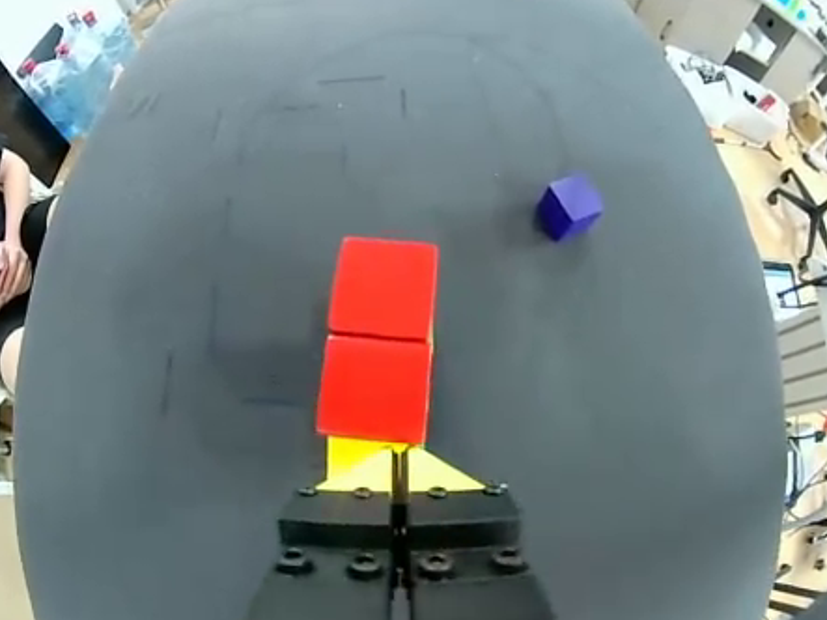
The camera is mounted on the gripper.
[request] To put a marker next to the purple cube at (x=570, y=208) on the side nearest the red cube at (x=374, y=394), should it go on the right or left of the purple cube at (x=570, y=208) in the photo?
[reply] left
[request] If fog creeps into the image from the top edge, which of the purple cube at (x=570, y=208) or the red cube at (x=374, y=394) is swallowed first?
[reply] the purple cube
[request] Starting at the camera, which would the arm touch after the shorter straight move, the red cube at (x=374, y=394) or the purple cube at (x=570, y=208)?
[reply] the red cube
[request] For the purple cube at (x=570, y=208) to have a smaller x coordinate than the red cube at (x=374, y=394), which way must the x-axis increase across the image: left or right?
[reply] left
